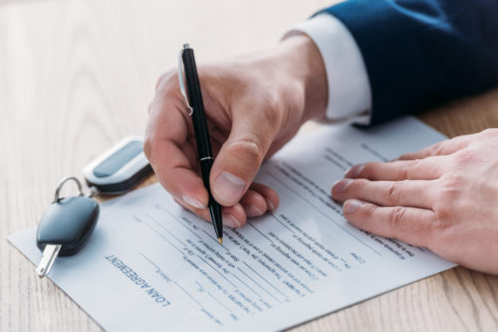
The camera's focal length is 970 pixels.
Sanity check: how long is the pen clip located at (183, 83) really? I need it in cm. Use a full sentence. The real-world length of the pen clip located at (183, 83) comes to approximately 4.1 centimeters.
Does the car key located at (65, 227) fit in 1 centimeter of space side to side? no
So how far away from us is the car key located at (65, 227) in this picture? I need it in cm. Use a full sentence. From where the picture was taken, the car key located at (65, 227) is about 57.2 centimeters away.
